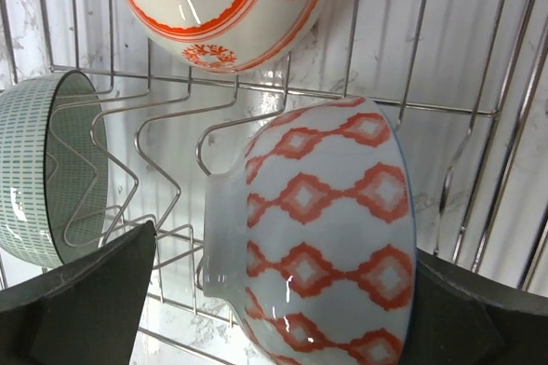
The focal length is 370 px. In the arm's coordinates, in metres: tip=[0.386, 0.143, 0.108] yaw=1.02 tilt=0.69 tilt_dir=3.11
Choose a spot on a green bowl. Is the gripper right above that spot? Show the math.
Green bowl: pixel (34, 161)
Going straight down, the gripper lands at: (257, 232)
Offset right in the image ~ -0.093 m
Offset up in the image ~ 0.026 m
Image right, in the arm's axes = (cos(yaw), sin(yaw)) = (cos(1.02), sin(1.02)) = (0.523, 0.852)
Image up, in the arm's axes = (-sin(yaw), cos(yaw)) = (-0.852, 0.523)
Move = offset right * image right + offset up * image up = -0.093 * (0.523, 0.852) + 0.026 * (-0.852, 0.523) = (-0.071, -0.066) m
Goal = tip + move = (0.386, 0.143) + (-0.071, -0.066) = (0.315, 0.077) m
Distance to move = sqrt((-0.071)**2 + (-0.066)**2) = 0.097 m
Lined up (within 0.02 m)? 0.097 >= 0.02, so no
